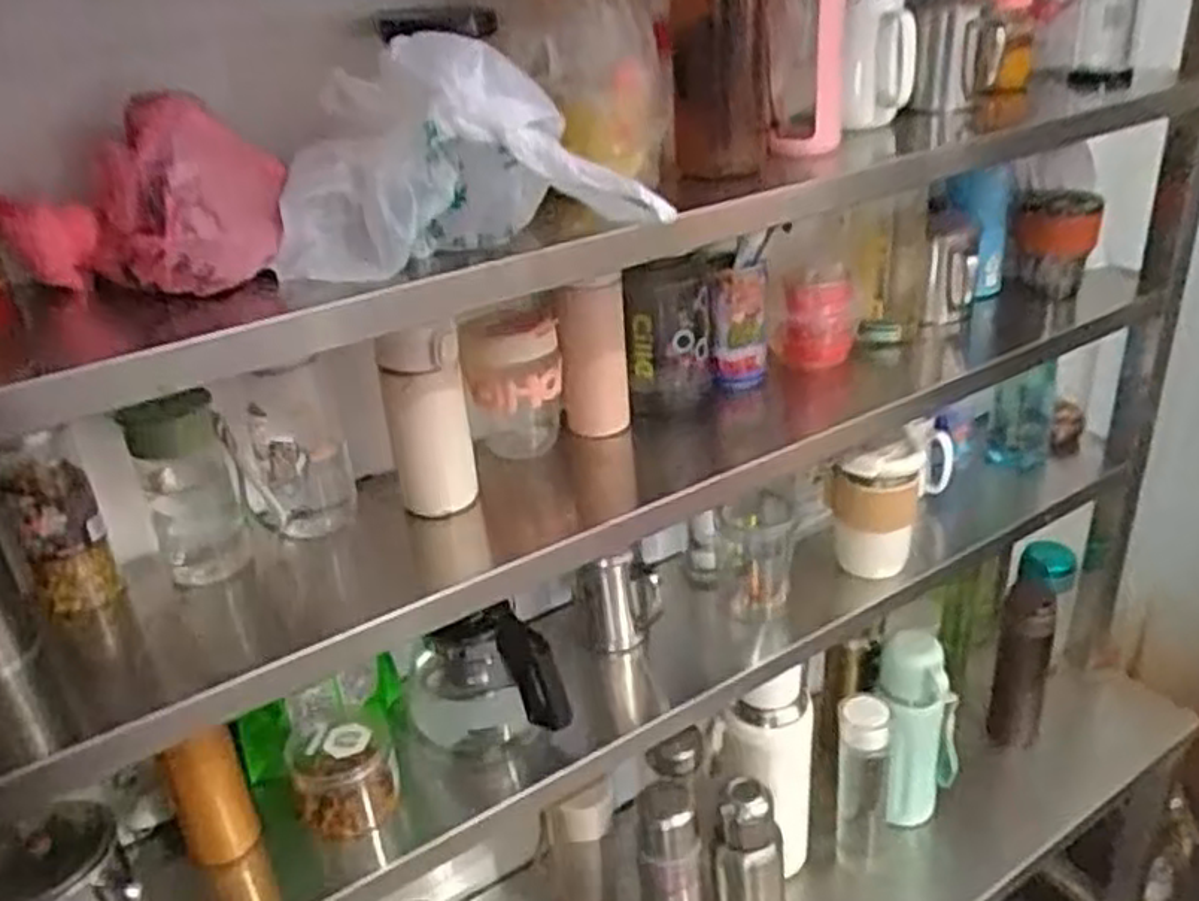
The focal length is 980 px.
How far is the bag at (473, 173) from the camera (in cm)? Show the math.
Edges: (277, 276), (664, 198)
True size ≈ 24.8 cm
Size in pixels = √((664 - 277)² + (276 - 198)²) = 395 px
Depth = focal length · true size / size in pixels = 980 · 24.8 / 395 = 61.5 cm
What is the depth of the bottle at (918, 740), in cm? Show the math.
Edges: (909, 629), (922, 825)
True size ≈ 23.2 cm
Size in pixels = √((922 - 909)² + (825 - 629)²) = 196 px
Depth = focal length · true size / size in pixels = 980 · 23.2 / 196 = 116.0 cm
